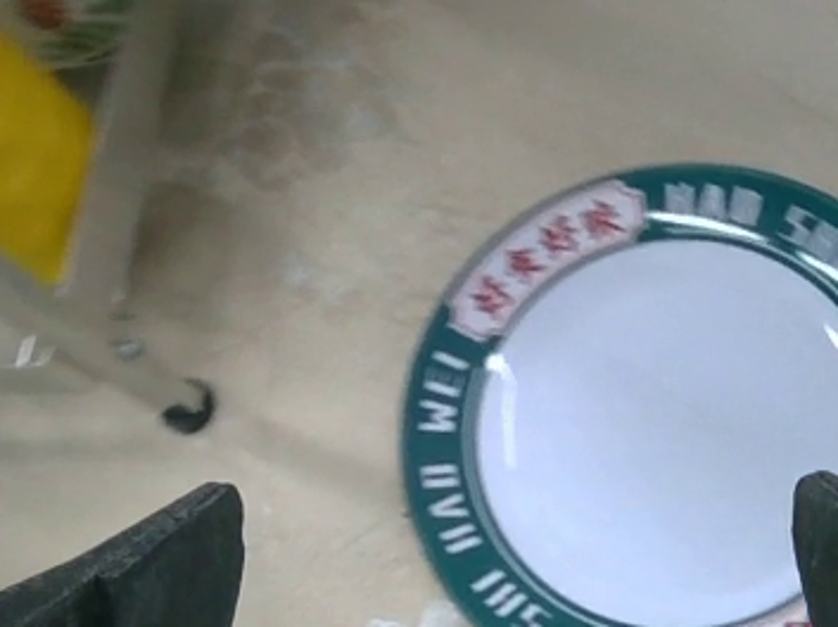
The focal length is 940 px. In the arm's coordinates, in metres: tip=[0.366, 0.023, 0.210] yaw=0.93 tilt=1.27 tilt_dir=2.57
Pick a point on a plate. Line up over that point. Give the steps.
Plate: at (682, 338)
Spot straight below the gripper: (636, 625)
Offset right in the picture ≈ 0.022 m
Offset up in the picture ≈ 0.105 m
Picture right, in the arm's axes = (cos(yaw), sin(yaw)) = (cos(0.93), sin(0.93)) = (0.598, 0.802)
Picture up, in the arm's axes = (-sin(yaw), cos(yaw)) = (-0.802, 0.598)
Move = offset right × picture right + offset up × picture up = 0.022 × (0.598, 0.802) + 0.105 × (-0.802, 0.598) = (-0.071, 0.080) m
Goal = tip + move = (0.366, 0.023) + (-0.071, 0.080) = (0.295, 0.103) m
Distance to move = √((-0.071)² + 0.080²) = 0.107 m
Lined up already (within 0.02 m)? 0.107 ≥ 0.02, so no
